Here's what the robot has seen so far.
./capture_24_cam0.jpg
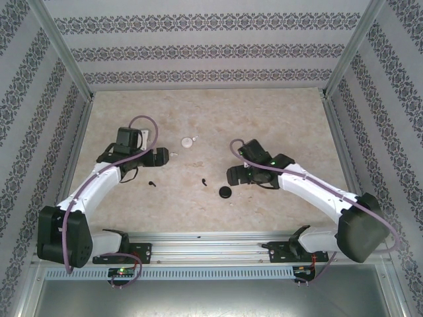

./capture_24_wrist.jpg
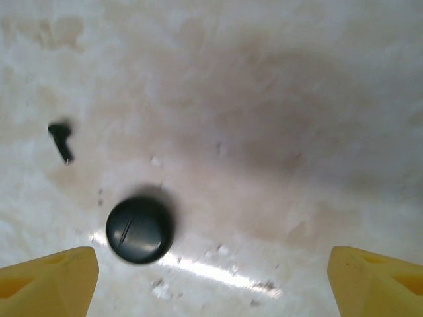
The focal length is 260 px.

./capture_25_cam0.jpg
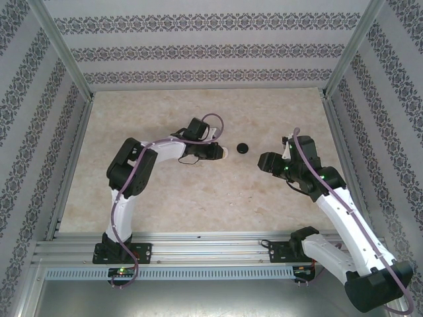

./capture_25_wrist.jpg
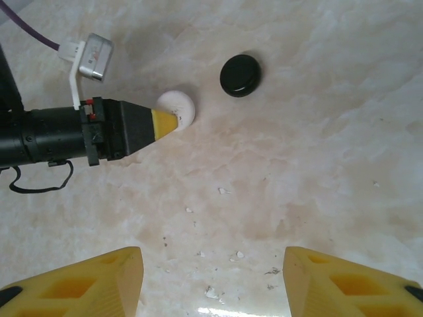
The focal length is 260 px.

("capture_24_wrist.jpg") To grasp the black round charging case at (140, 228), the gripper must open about 4.8cm.
